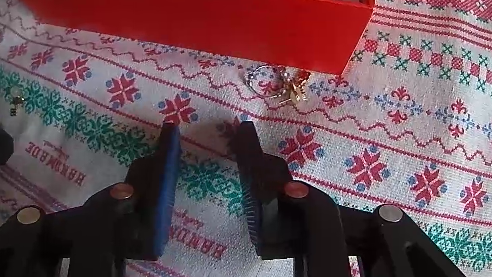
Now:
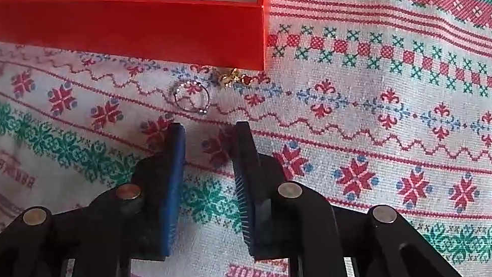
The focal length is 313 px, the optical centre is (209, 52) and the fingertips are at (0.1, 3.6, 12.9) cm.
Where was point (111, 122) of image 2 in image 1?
[185, 121]
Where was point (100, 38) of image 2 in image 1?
[176, 26]
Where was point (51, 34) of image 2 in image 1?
[116, 18]
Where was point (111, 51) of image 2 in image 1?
[180, 42]
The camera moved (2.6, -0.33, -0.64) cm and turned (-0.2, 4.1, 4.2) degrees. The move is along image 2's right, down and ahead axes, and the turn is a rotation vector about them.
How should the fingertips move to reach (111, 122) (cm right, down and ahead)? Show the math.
Same point in image 1: (185, 121)
Lens distortion: too large to triangulate
Estimated depth ≈ 13.8 cm
Right of the camera ≈ -4.5 cm
Down from the camera ≈ 3.2 cm
Offset = (right, down, depth) - fingertips = (-4.5, 3.2, 13.8) - (0.1, 3.6, 12.9) = (-4.6, -0.4, 0.9) cm
Between the fingers? maybe
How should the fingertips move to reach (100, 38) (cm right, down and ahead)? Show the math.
Same point in image 1: (176, 26)
Lens distortion: too large to triangulate
Estimated depth ≈ 13.6 cm
Right of the camera ≈ -4.9 cm
Down from the camera ≈ -0.7 cm
Offset = (right, down, depth) - fingertips = (-4.9, -0.7, 13.6) - (0.1, 3.6, 12.9) = (-5.0, -4.3, 0.7) cm
Between the fingers? no
